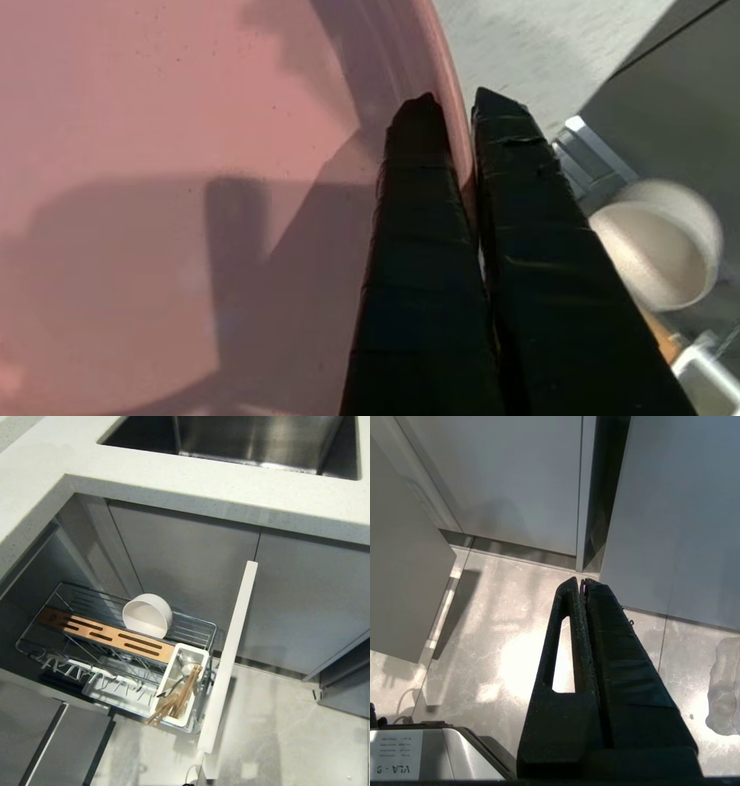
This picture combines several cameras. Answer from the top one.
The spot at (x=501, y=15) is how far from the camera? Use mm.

351 mm

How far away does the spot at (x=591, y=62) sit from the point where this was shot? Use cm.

35.2 cm

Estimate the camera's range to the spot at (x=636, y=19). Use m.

0.357 m

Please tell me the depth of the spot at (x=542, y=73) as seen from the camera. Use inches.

13.7 in

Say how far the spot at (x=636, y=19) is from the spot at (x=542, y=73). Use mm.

63 mm

